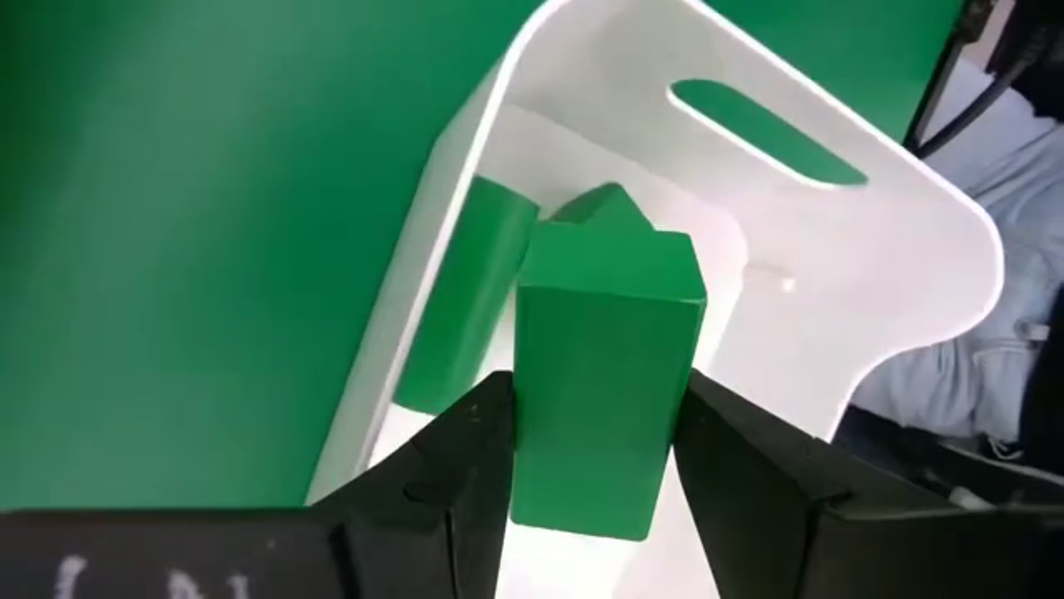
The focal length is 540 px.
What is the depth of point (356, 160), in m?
0.15
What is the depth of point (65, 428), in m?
0.14
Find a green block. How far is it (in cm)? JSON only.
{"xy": [610, 290], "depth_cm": 8.5}
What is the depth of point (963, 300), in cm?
14.2
